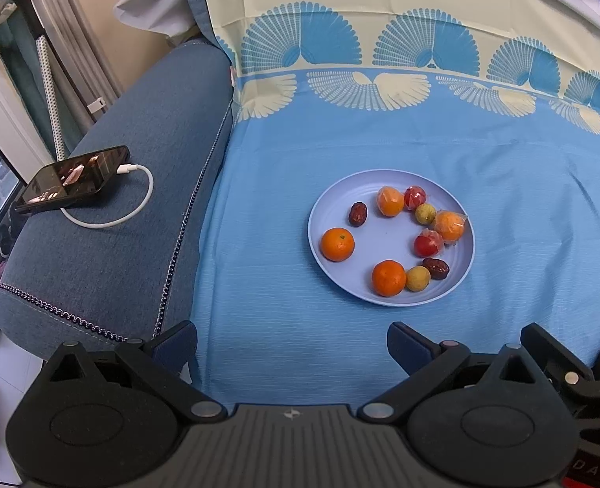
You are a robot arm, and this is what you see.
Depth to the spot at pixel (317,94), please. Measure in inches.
I'd estimate 22.1 inches.

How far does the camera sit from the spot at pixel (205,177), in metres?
I'd estimate 0.414 metres.

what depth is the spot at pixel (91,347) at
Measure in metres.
Maybe 0.182 metres.

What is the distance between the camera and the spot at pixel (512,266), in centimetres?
Close to 28.7 centimetres.

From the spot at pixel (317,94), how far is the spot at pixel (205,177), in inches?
About 12.5 inches apart.

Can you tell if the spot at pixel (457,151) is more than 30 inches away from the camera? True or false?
false

